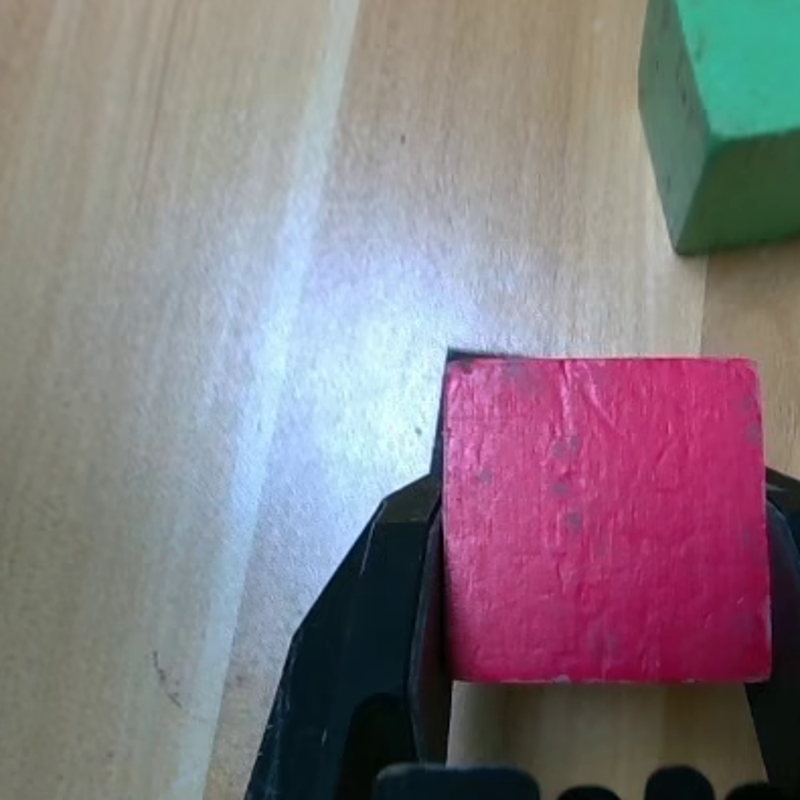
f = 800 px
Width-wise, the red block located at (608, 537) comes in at 0.041 m.
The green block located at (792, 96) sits 0.122 m from the camera.
